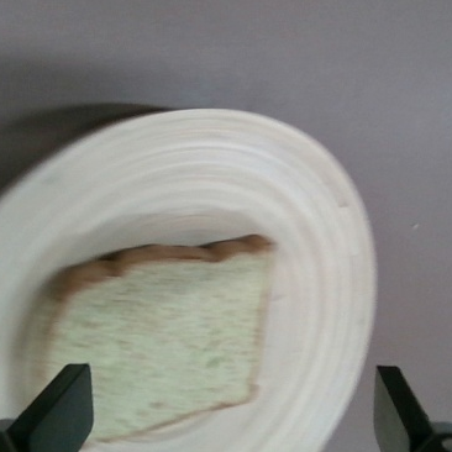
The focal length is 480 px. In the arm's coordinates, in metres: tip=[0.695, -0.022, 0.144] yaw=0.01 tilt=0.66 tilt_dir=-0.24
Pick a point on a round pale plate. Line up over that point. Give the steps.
Round pale plate: pixel (203, 175)
Going straight down, the gripper lands at: (114, 292)
Offset right in the picture: about 0.059 m
Offset up in the picture: about 0.054 m
Picture right, in the arm's axes = (cos(yaw), sin(yaw)) = (cos(0.01), sin(0.01)) = (1.000, 0.010)
Picture up, in the arm's axes = (-sin(yaw), cos(yaw)) = (-0.010, 1.000)
Move = offset right * picture right + offset up * picture up = 0.059 * (1.000, 0.010) + 0.054 * (-0.010, 1.000) = (0.058, 0.055) m
Goal = tip + move = (0.695, -0.022) + (0.058, 0.055) = (0.753, 0.033) m
Distance to move = sqrt(0.058^2 + 0.055^2) = 0.080 m
Lined up already (within 0.02 m)? 0.080 >= 0.02, so no
